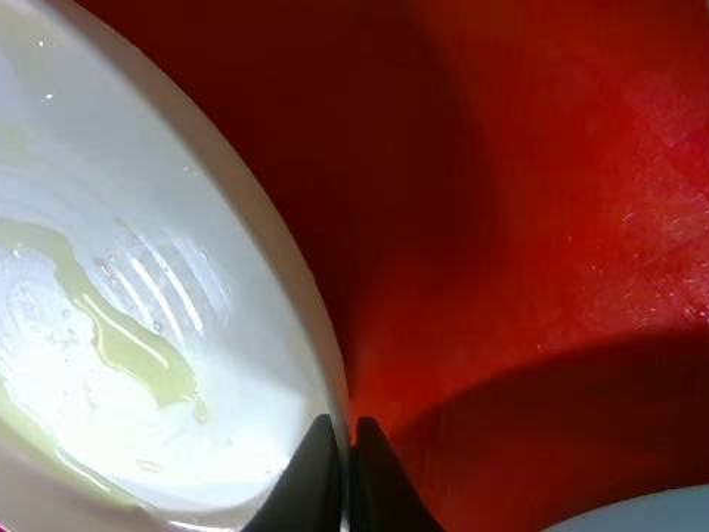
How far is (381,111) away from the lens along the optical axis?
76 mm

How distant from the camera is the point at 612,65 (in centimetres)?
6.3

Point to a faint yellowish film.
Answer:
(98, 333)

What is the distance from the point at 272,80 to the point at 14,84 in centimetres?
5.9

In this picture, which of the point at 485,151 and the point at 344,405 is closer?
the point at 485,151

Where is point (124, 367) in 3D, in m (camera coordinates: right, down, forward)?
(-0.062, 0.027, 0.127)

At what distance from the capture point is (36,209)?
0.366 ft

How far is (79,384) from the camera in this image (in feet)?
0.458

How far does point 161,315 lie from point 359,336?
0.158 feet

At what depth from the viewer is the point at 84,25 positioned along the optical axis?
0.085 metres

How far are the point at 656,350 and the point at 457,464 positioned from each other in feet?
0.157

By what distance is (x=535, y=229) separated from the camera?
76 millimetres

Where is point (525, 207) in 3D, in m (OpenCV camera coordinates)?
(0.027, -0.009, 0.075)

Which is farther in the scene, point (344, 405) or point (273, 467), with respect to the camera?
point (273, 467)

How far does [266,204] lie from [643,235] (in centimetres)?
6.2

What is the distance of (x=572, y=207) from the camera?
0.238ft

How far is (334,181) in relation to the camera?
8.5 centimetres

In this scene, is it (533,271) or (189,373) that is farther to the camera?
(189,373)
